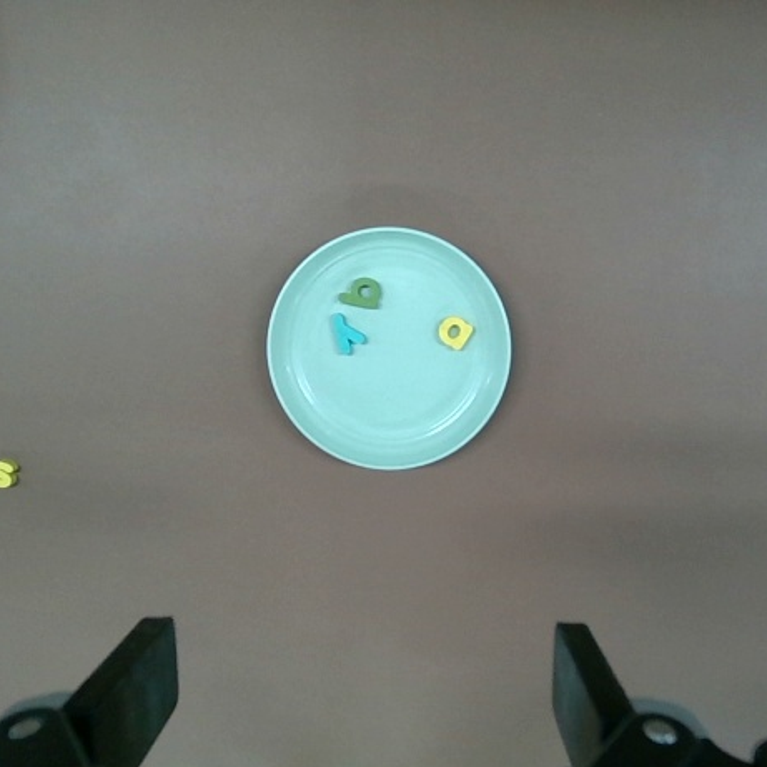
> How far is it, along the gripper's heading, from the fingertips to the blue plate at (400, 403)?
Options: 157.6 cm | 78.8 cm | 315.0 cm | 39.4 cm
39.4 cm
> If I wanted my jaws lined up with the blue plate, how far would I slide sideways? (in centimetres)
right by 0.3 cm
